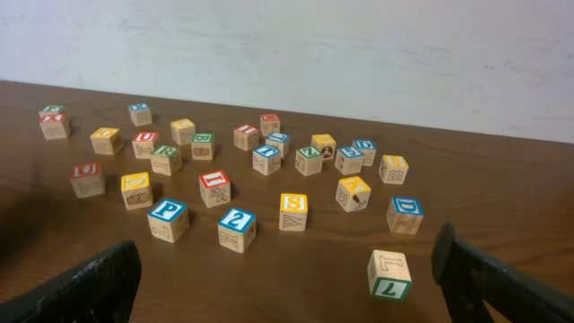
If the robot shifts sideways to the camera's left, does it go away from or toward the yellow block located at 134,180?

toward

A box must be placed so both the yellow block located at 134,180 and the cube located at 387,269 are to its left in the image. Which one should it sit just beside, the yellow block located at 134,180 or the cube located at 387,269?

the cube

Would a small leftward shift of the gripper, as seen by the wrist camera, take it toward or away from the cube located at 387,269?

away from

